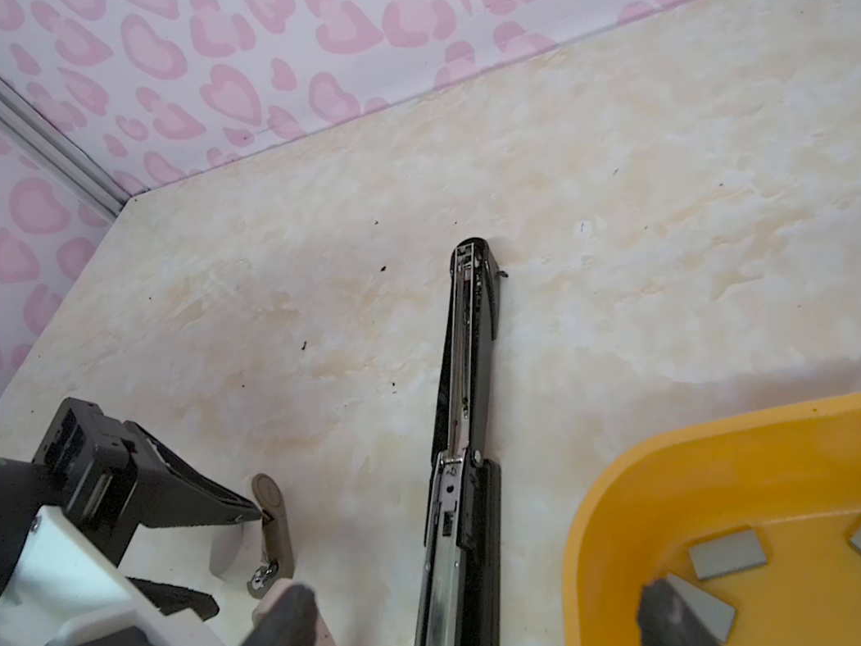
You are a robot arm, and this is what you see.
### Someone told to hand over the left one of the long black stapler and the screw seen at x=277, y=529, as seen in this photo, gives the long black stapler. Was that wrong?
yes

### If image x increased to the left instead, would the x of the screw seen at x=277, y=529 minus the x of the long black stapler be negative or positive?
positive

